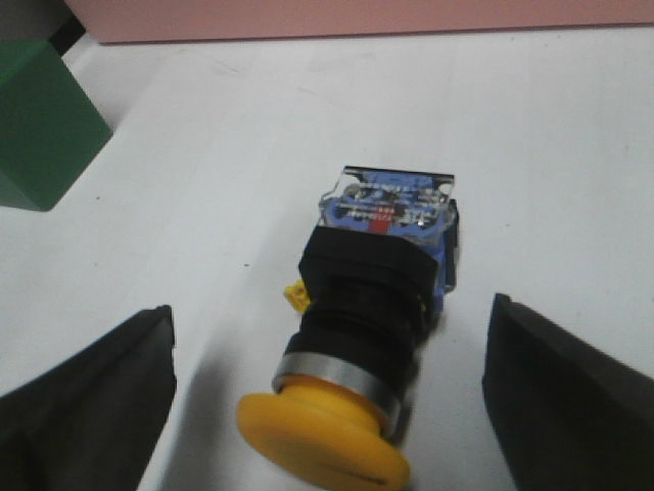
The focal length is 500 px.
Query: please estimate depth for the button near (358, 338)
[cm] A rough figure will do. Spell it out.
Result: Eleven centimetres
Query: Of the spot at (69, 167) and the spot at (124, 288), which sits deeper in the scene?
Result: The spot at (69, 167)
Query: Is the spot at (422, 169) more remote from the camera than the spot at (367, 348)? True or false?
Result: True
